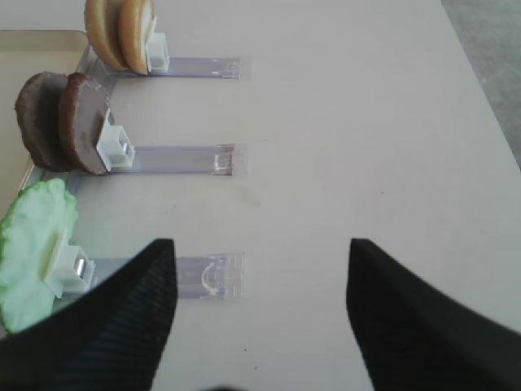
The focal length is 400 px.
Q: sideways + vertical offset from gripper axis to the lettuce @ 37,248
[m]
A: 0.155 meters left and 0.077 meters down.
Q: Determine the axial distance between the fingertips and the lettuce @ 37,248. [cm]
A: ~13.7 centimeters.
